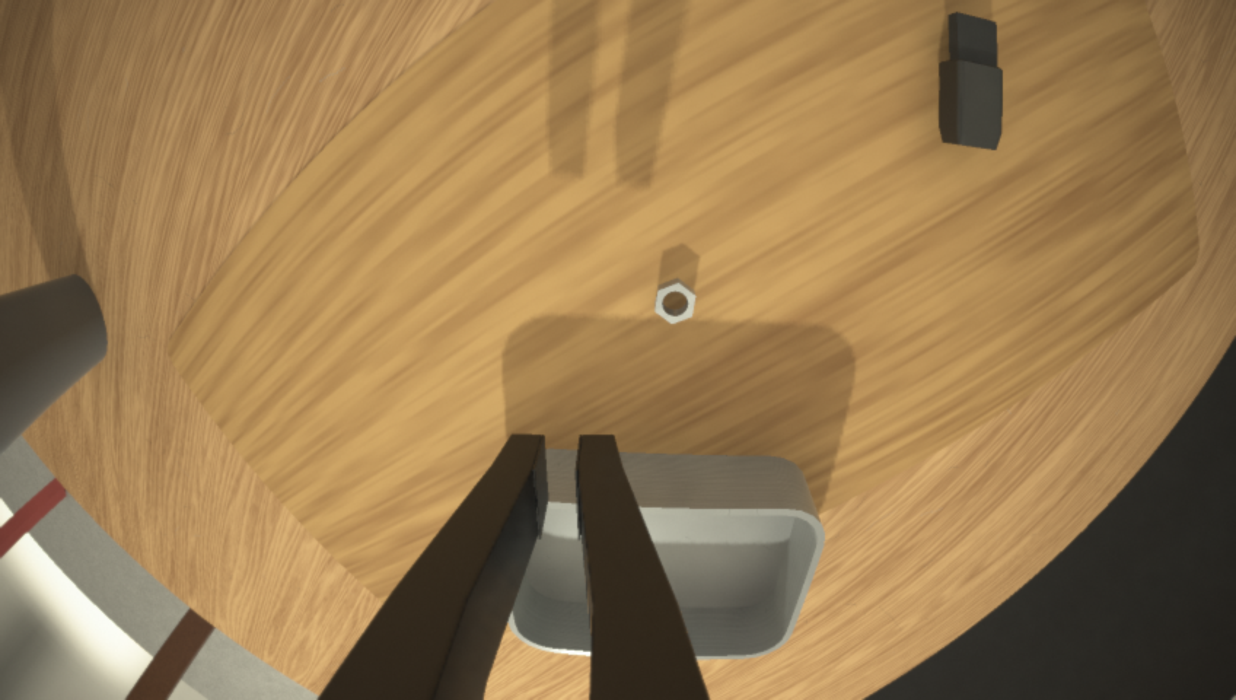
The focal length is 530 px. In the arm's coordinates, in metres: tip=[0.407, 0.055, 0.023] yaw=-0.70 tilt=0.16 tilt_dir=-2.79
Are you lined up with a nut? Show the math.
Nut: at (675, 314)
Going straight down, the gripper lands at: (583, 392)
Offset right in the picture ≈ 0.033 m
Offset up in the picture ≈ 0.035 m
Picture right, in the arm's axes = (cos(yaw), sin(yaw)) = (cos(-0.70), sin(-0.70)) = (0.765, -0.644)
Picture up, in the arm's axes = (-sin(yaw), cos(yaw)) = (0.644, 0.765)
Move = offset right × picture right + offset up × picture up = 0.033 × (0.765, -0.644) + 0.035 × (0.644, 0.765) = (0.048, 0.006) m
Target = tip + move = (0.407, 0.055) + (0.048, 0.006) = (0.455, 0.061) m
Length of the move = √(0.048² + 0.006²) = 0.048 m
Lined up (within 0.02 m)? 0.048 ≥ 0.02, so no
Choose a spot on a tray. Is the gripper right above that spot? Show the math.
Tray: at (701, 556)
Going straight down, the gripper lands at: (583, 392)
Offset right in the picture ≈ 0.052 m
Offset up in the picture ≈ -0.082 m
Picture right, in the arm's axes = (cos(yaw), sin(yaw)) = (cos(-0.70), sin(-0.70)) = (0.765, -0.644)
Picture up, in the arm's axes = (-sin(yaw), cos(yaw)) = (0.644, 0.765)
Move = offset right × picture right + offset up × picture up = 0.052 × (0.765, -0.644) + (-0.082) × (0.644, 0.765) = (-0.013, -0.096) m
Target = tip + move = (0.407, 0.055) + (-0.013, -0.096) = (0.394, -0.041) m
Length of the move = √((-0.013)² + (-0.096)²) = 0.097 m
Lined up (within 0.02 m)? 0.097 ≥ 0.02, so no
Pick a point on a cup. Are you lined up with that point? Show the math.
Cup: at (47, 349)
Going straight down, the gripper lands at: (583, 392)
Offset right in the picture ≈ -0.287 m
Offset up in the picture ≈ 0.030 m
Picture right, in the arm's axes = (cos(yaw), sin(yaw)) = (cos(-0.70), sin(-0.70)) = (0.765, -0.644)
Picture up, in the arm's axes = (-sin(yaw), cos(yaw)) = (0.644, 0.765)
Move = offset right × picture right + offset up × picture up = -0.287 × (0.765, -0.644) + 0.030 × (0.644, 0.765) = (-0.200, 0.208) m
Target = tip + move = (0.407, 0.055) + (-0.200, 0.208) = (0.207, 0.263) m
Length of the move = √((-0.200)² + 0.208²) = 0.289 m
Lined up (within 0.02 m)? 0.289 ≥ 0.02, so no
